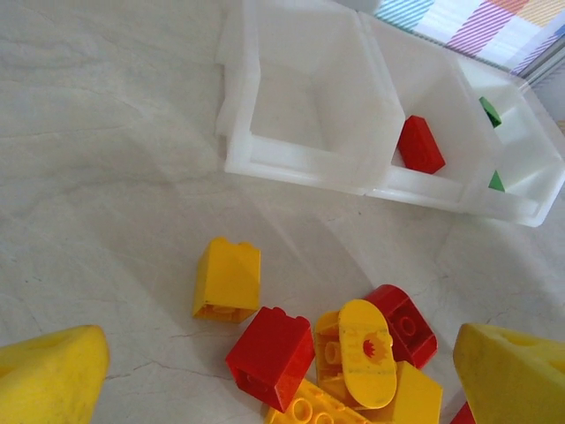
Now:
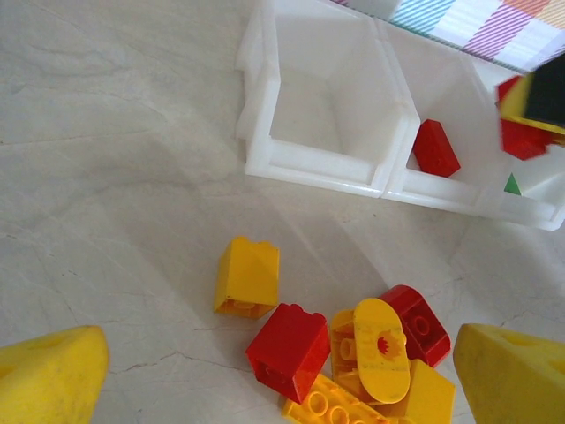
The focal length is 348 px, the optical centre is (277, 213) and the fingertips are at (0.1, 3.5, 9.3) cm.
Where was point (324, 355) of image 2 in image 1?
[308, 360]
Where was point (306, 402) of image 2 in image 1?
[290, 409]
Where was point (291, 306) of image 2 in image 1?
[273, 310]
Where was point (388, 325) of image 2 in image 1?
[374, 327]
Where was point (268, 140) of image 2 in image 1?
[249, 136]
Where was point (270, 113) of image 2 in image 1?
[250, 109]
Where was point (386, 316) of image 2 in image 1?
[372, 318]
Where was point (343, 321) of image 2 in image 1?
[327, 324]
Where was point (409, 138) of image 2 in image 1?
[394, 134]
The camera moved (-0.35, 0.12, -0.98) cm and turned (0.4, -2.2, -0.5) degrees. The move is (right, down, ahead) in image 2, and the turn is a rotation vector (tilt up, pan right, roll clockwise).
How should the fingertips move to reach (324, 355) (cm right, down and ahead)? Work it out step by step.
In image 1: (308, 360)
Lens distortion: small
With the camera's turn undone = (308, 360) rotated by (-0.4, 2.2, 0.5) degrees = (320, 364)
Parallax in y = 364 - 355 = 9 px, too small to triangulate
Depth ~ 20.5 cm
Right of the camera = (x - centre x) * depth / focal length = (324 - 277) * 20.5 / 348 = 2.8 cm
Down from the camera = (y - centre y) * depth / focal length = (355 - 213) * 20.5 / 348 = 8.4 cm
Offset = (right, down, depth) - fingertips = (2.8, 8.4, 20.5) - (0.1, 3.5, 9.3) = (2.7, 4.9, 11.2) cm
Would closing now pinch that exact spot? no
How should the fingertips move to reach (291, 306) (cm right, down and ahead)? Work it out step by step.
In image 1: (273, 310)
Lens distortion: small
With the camera's turn undone = (273, 310) rotated by (-0.4, 2.2, 0.5) degrees = (286, 313)
Parallax in y = 313 - 306 = 7 px, too small to triangulate
Depth ~ 21.0 cm
Right of the camera = (x - centre x) * depth / focal length = (291 - 277) * 21.0 / 348 = 0.8 cm
Down from the camera = (y - centre y) * depth / focal length = (306 - 213) * 21.0 / 348 = 5.6 cm
Offset = (right, down, depth) - fingertips = (0.8, 5.6, 21.0) - (0.1, 3.5, 9.3) = (0.7, 2.1, 11.7) cm
Would closing now pinch that exact spot? no
